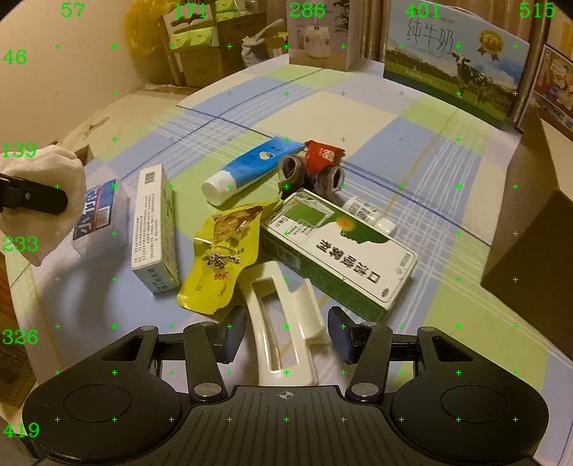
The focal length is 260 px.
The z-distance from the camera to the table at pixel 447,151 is 31cm.
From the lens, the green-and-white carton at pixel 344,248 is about 19cm away.
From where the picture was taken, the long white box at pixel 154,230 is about 19cm away.
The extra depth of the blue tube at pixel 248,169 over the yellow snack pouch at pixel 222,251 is 7cm.
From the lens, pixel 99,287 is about 21cm away.
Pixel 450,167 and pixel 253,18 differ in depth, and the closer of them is pixel 450,167.
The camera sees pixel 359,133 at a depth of 33cm.
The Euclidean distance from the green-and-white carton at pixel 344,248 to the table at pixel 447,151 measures 26cm.
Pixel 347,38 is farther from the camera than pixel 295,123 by 6cm.
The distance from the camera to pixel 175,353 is 9cm.
